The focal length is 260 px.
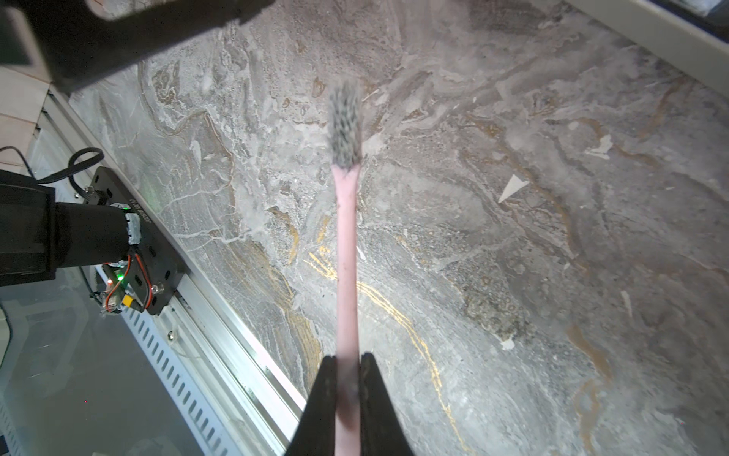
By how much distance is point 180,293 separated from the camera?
11.29 inches

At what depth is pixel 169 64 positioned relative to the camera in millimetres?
300

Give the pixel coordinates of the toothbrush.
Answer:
[347,257]

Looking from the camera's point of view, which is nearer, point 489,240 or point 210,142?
point 489,240

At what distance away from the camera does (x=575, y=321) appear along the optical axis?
6.02 inches

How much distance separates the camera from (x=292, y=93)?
0.766 ft

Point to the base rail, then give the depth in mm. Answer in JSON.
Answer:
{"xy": [236, 336], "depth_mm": 255}

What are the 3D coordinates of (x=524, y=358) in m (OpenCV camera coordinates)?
(0.112, 0.079, 0.163)

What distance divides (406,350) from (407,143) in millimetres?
146

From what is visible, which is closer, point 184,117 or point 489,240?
point 489,240

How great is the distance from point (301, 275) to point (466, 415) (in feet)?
0.511

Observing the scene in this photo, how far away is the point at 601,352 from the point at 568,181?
3.74 inches

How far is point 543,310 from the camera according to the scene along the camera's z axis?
15.9 centimetres

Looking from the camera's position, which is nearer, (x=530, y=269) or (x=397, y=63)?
(x=530, y=269)

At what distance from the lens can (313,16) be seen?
0.227 m

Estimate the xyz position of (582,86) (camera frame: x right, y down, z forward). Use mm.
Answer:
(141, -78, 154)

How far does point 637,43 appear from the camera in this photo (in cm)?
14.5

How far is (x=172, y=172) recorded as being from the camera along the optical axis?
0.294 meters

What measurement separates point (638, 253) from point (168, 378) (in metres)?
0.425
